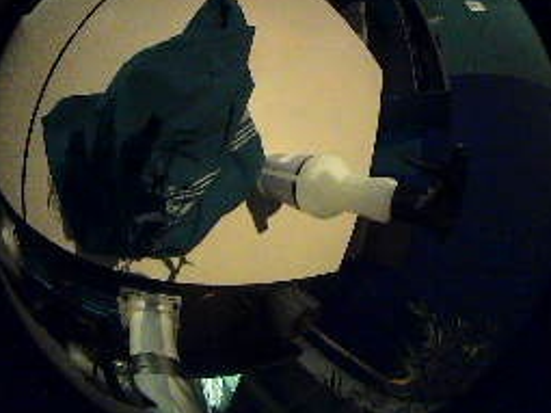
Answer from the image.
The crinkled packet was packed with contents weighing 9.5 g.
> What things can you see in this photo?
a dark teal packet, a white bottle-shaped object, a pale surface, a metallic part at the bottom
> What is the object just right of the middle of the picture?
a white bottle-shaped object
> the table at pixel column 310, row 70 or the spot at pixel column 364, row 137 nearer to camera
table at pixel column 310, row 70
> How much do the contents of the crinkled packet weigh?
The contents of the packet weigh 9.5 g.
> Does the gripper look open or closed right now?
can't tell from this view
> Say how much deeper the spot at pixel column 346, row 292 sits than the spot at pixel column 307, row 152. Give it in centimetres.
136.3
